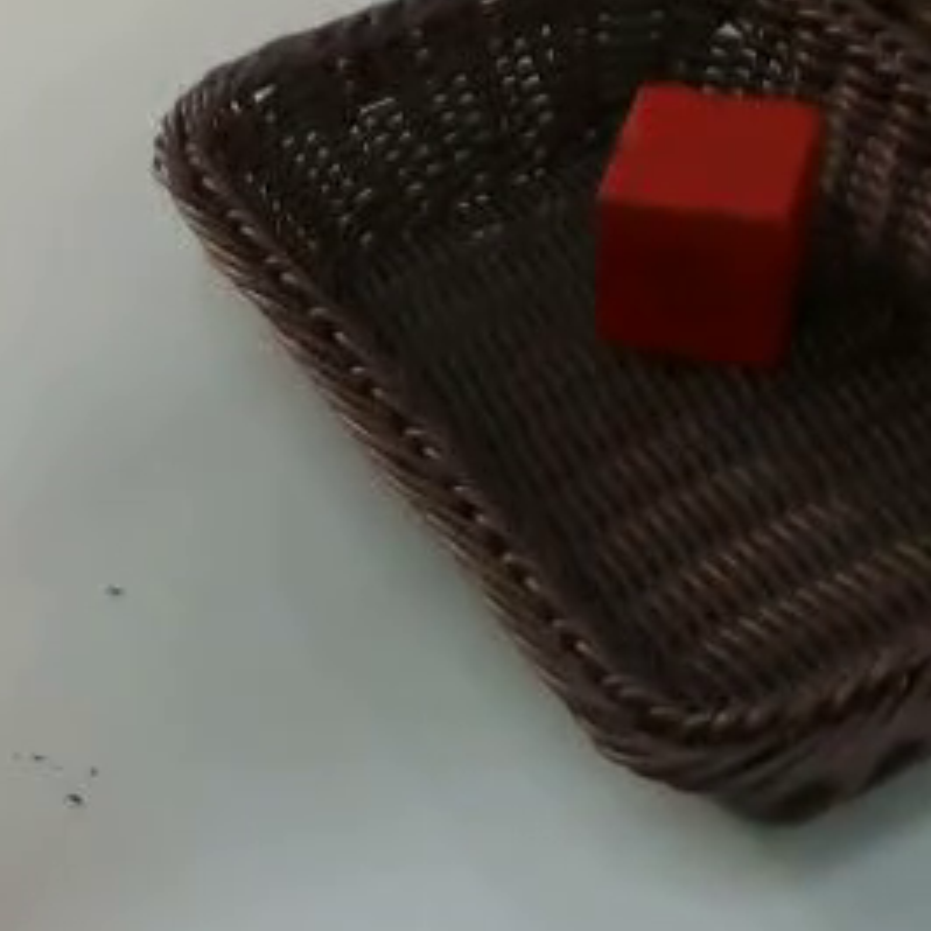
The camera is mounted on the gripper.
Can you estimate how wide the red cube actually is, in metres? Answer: 0.052 m
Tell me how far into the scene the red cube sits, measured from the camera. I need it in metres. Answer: 0.540 m
